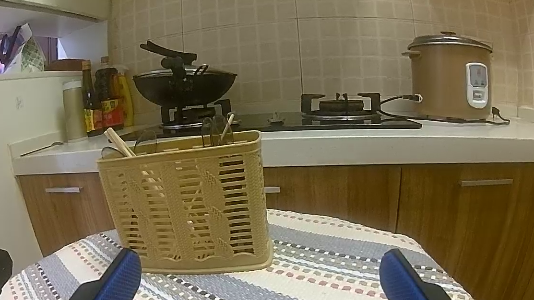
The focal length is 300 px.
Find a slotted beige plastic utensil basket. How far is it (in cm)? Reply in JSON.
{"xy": [187, 206], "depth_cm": 30.5}
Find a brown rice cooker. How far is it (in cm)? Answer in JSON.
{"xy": [451, 65], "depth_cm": 64.5}
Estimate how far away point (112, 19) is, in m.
1.07
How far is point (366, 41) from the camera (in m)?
0.97
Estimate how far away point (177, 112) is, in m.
0.82
